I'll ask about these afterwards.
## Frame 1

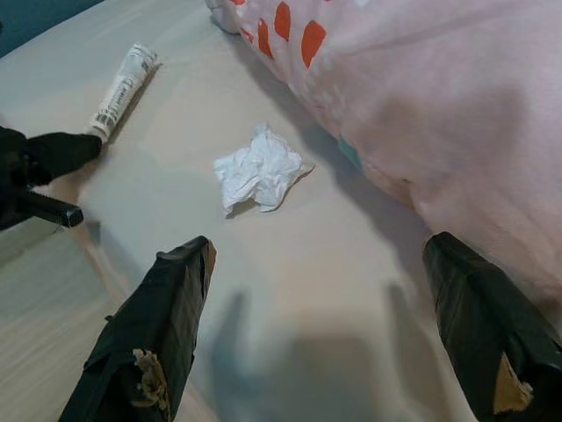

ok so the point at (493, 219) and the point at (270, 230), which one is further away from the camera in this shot point at (270, 230)
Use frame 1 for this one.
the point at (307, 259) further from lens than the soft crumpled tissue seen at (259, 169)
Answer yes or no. no
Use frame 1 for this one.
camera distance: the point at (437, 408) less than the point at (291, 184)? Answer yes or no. yes
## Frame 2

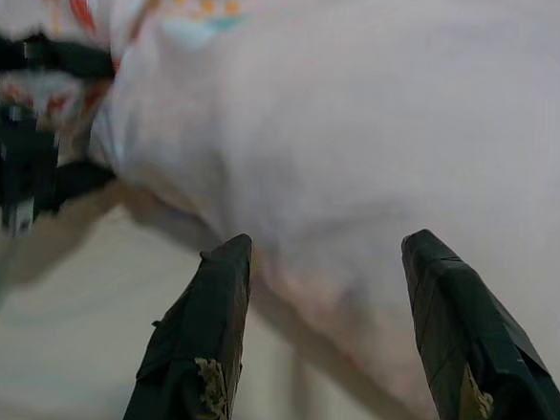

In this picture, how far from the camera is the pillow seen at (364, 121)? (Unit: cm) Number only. 16.6
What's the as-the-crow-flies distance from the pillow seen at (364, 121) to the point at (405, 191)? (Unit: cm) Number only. 3.6
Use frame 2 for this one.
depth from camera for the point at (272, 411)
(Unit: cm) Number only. 21.6
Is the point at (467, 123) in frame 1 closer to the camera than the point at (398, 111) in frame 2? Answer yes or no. yes
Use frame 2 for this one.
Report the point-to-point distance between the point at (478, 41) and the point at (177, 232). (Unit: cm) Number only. 21.5
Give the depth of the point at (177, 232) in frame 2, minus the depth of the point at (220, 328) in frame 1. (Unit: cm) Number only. 11.2
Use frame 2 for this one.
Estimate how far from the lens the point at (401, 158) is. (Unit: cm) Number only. 15.7
